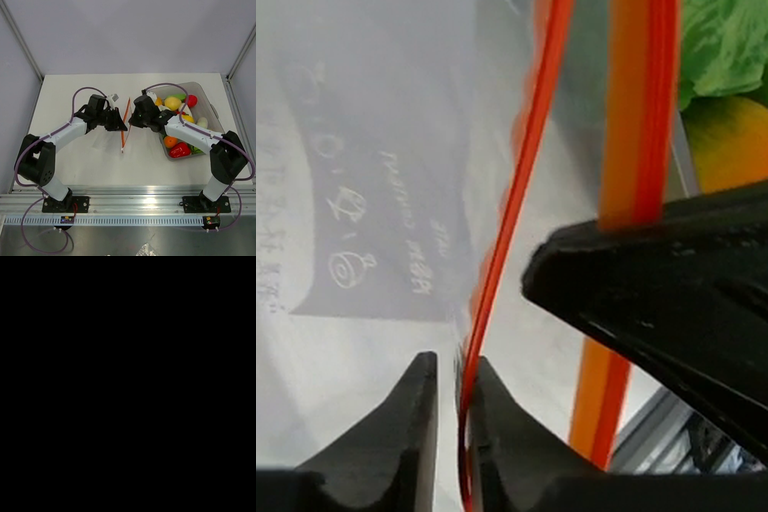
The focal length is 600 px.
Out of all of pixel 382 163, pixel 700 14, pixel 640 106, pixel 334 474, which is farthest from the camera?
pixel 382 163

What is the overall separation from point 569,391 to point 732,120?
0.180 m

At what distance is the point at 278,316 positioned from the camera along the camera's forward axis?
0.228 metres

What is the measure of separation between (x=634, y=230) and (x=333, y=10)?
6.83 inches

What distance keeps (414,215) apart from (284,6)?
9.8cm

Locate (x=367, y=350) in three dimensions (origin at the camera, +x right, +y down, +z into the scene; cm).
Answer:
(-6.5, 4.2, 26.0)

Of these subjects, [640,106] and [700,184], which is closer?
[640,106]

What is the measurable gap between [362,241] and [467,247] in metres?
0.059

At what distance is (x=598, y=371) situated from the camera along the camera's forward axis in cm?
13.3

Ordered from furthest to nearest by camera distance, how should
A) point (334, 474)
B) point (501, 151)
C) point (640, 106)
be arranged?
point (501, 151) > point (640, 106) > point (334, 474)

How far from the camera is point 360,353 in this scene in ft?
0.847

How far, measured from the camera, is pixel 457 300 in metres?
0.294

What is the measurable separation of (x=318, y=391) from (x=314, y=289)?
1.75 inches

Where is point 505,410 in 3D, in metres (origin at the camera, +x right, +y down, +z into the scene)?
(-0.001, 0.027, 0.104)

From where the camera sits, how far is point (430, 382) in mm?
122

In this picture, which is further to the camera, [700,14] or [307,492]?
[700,14]

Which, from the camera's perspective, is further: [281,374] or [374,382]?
[374,382]

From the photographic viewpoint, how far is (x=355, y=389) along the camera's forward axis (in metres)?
0.258

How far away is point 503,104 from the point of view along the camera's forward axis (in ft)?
0.979

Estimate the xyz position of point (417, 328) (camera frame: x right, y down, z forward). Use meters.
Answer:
(-0.045, 0.035, 0.279)

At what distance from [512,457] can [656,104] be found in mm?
65

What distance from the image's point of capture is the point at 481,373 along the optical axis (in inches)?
5.07

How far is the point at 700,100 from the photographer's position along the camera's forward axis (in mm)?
292
